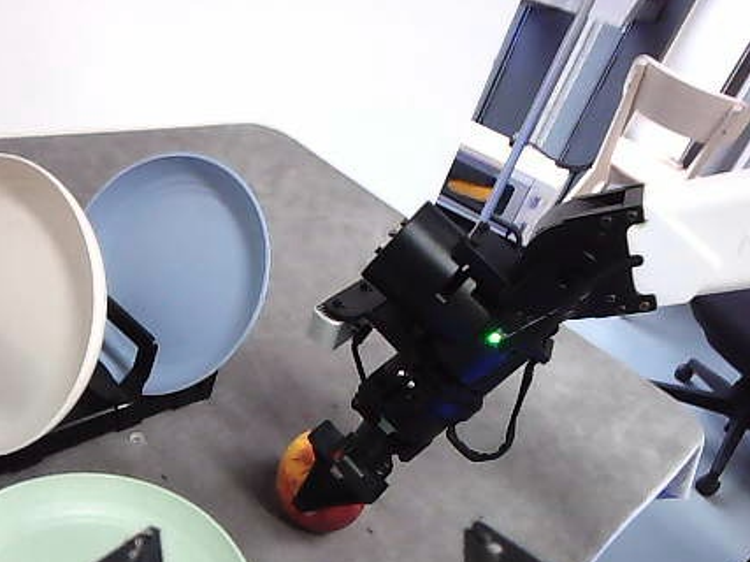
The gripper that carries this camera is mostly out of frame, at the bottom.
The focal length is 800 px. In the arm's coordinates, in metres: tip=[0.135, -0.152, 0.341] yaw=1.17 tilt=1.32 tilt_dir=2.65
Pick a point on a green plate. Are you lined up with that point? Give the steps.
Green plate: pixel (39, 531)
Where the gripper would land, going straight down: below the image
Offset right in the image: about -0.087 m
Offset up in the image: about 0.281 m
Image right, in the arm's axes = (cos(yaw), sin(yaw)) = (cos(1.17), sin(1.17)) = (0.390, 0.921)
Image up, in the arm's axes = (-sin(yaw), cos(yaw)) = (-0.921, 0.390)
Move = offset right * image right + offset up * image up = -0.087 * (0.390, 0.921) + 0.281 * (-0.921, 0.390) = (-0.293, 0.029) m
Goal = tip + move = (0.135, -0.152) + (-0.293, 0.029) = (-0.158, -0.123) m
Distance to move = sqrt((-0.293)^2 + 0.029^2) = 0.294 m
Lined up (within 0.02 m)? 0.294 >= 0.02, so no
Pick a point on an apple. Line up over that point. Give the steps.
Apple: pixel (295, 461)
Where the gripper would land, going straight down: below the image
Offset right in the image: about 0.073 m
Offset up in the image: about 0.347 m
Image right, in the arm's axes = (cos(yaw), sin(yaw)) = (cos(1.17), sin(1.17)) = (0.390, 0.921)
Image up, in the arm's axes = (-sin(yaw), cos(yaw)) = (-0.921, 0.390)
Move = offset right * image right + offset up * image up = 0.073 * (0.390, 0.921) + 0.347 * (-0.921, 0.390) = (-0.291, 0.203) m
Goal = tip + move = (0.135, -0.152) + (-0.291, 0.203) = (-0.156, 0.051) m
Distance to move = sqrt((-0.291)^2 + 0.203^2) = 0.355 m
Lined up already (within 0.02 m)? 0.355 >= 0.02, so no
